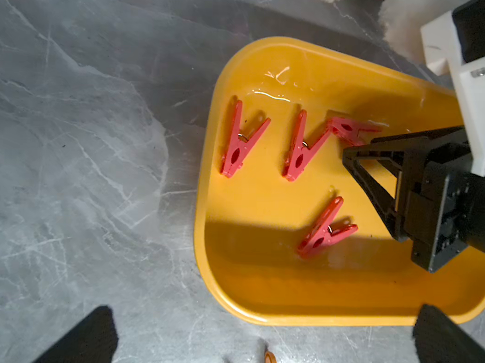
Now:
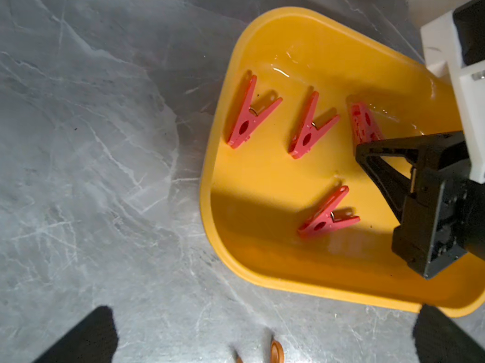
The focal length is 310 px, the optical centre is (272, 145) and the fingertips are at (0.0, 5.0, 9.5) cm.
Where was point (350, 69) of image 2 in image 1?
[338, 86]
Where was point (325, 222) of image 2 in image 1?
[323, 237]
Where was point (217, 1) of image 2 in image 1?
[205, 12]
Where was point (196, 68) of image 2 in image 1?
[184, 80]
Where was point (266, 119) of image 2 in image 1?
[257, 142]
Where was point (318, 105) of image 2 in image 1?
[308, 123]
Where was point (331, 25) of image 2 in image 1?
[316, 50]
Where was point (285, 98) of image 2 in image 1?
[273, 119]
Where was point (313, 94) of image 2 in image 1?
[301, 113]
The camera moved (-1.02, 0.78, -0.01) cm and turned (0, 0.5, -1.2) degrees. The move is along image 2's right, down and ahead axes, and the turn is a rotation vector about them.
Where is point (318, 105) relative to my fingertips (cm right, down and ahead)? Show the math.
In image 1: (308, 123)
Lens distortion: small, but non-square pixels can throw off triangulation
Depth by eye: about 26.5 cm
Right of the camera = (x - centre x) * depth / focal length = (318 - 272) * 26.5 / 310 = 3.9 cm
Down from the camera = (y - centre y) * depth / focal length = (105 - 145) * 26.5 / 310 = -3.4 cm
From the fingertips = (right, down, depth) - fingertips = (3.9, -3.4, 26.5) - (0.0, 5.0, 9.5) = (3.9, -8.4, 17.0) cm
Between the fingers? no
